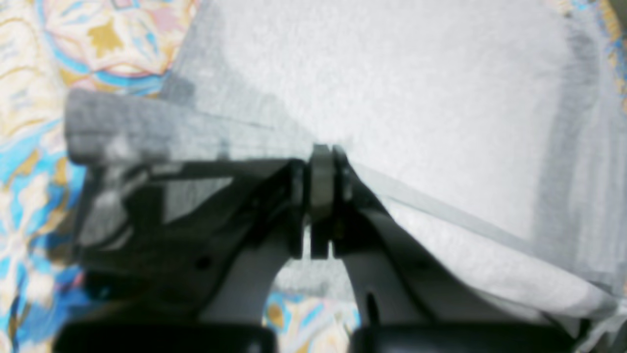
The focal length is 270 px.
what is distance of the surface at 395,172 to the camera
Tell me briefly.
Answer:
I'd say 21.4 cm.
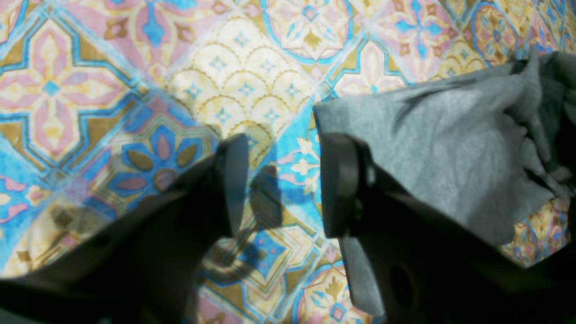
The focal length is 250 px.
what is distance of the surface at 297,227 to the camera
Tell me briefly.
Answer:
I'd say 20.2 cm.
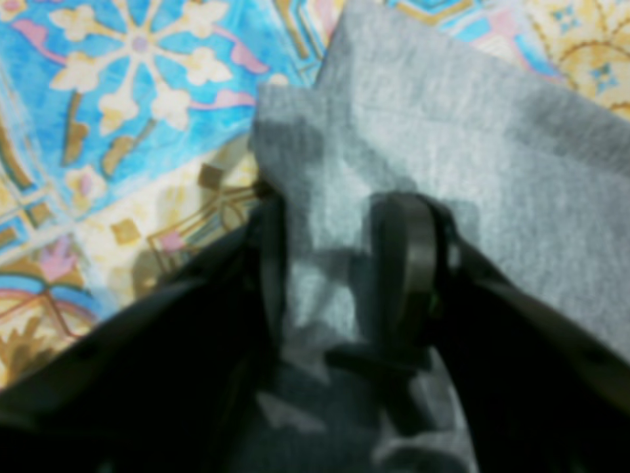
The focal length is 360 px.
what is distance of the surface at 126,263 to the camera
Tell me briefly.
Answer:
I'd say 12.6 cm.
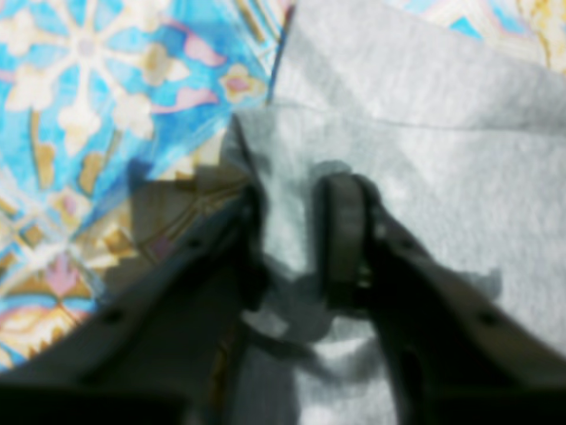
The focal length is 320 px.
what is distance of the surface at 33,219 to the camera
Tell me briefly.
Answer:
I'd say 10.9 cm.
